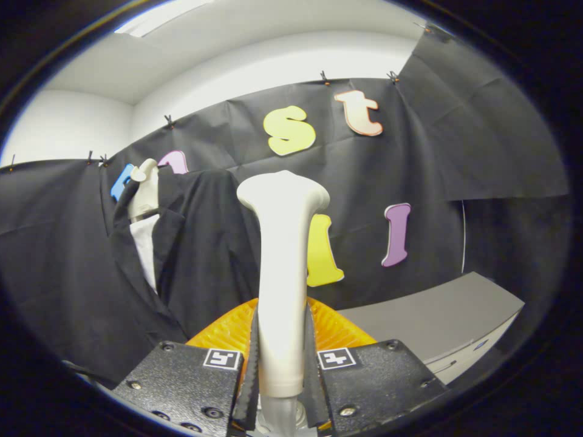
**Which of these two is further from the camera: the steamer at (282,243), the pale dress form at (145,188)?**
pale dress form

**Quick one: depth of the dark jacket at (194,254)? Answer in cm. Digits only.**
28.5

**Could you estimate how far the point at (421,203) is from the camera? Answer in cm. Digits only.**
66.6

**If I'm looking through this camera, how far away is the point at (197,130)? Answer in cm. Digits only.**
75.7

**Tell me the distance from the viewpoint to the point at (440,198). Answer in cm. Digits only.**
63.6

**How far is the steamer at (282,243) away from the pale dress form at (145,188)? Answer in cm. Digits only.**
38.8

**Please report the distance between the lens and the point at (256,320). Answer in cm. Digits only.**
10.4

